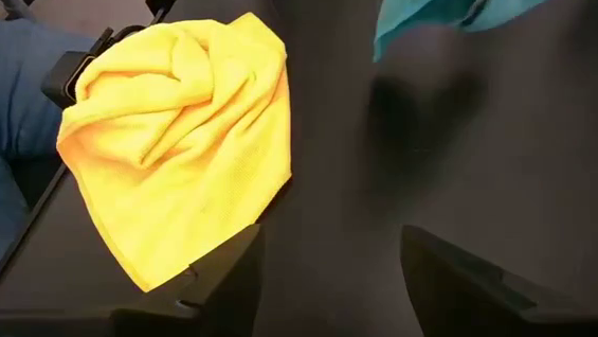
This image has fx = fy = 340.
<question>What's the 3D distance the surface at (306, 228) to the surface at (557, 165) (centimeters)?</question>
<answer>As the crow flies, the surface at (306, 228) to the surface at (557, 165) is 19.5 cm.</answer>
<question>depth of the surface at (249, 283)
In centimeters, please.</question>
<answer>The surface at (249, 283) sits 8.3 cm from the camera.</answer>
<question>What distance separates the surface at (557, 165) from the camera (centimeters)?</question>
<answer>The depth of the surface at (557, 165) is 25.3 cm.</answer>
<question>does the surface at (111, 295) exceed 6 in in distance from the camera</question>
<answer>yep</answer>
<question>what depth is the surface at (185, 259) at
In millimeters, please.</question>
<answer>The surface at (185, 259) is at a depth of 241 mm.</answer>
